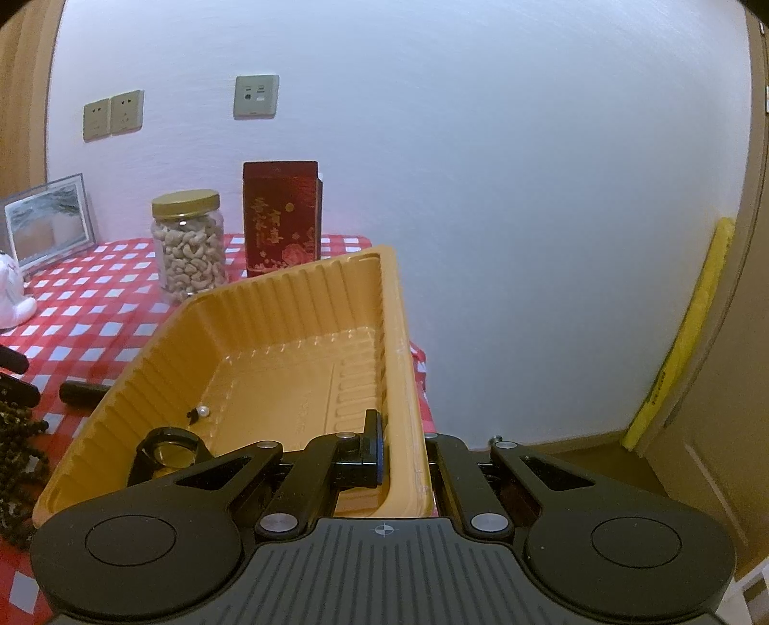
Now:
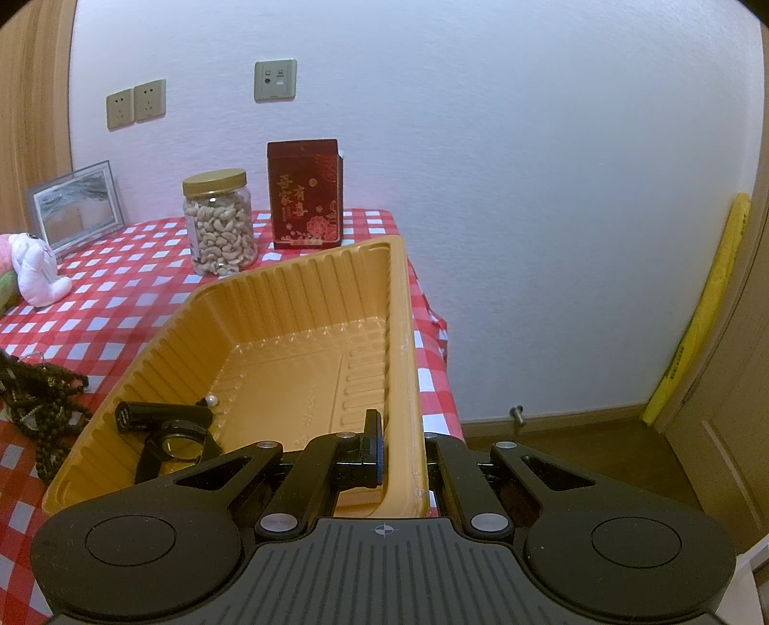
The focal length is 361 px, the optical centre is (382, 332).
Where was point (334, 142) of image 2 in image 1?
[314, 164]
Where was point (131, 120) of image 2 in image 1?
[107, 132]
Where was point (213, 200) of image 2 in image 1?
[183, 223]
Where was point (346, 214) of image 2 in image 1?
[324, 241]
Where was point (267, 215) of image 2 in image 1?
[241, 239]
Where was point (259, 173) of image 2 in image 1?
[230, 194]
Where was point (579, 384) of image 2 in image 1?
[560, 413]
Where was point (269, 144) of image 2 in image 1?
[245, 165]
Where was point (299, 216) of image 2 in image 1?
[274, 243]
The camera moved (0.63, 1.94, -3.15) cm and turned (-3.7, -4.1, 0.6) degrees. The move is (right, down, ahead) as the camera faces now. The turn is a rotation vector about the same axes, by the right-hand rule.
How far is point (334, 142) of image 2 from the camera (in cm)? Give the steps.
In image 1: (314, 164)
Lens distortion: too large to triangulate
Depth by eye ~ 44.1 cm
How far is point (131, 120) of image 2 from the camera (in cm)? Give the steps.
In image 1: (107, 132)
Lens distortion: too large to triangulate
Depth by eye ~ 54.7 cm
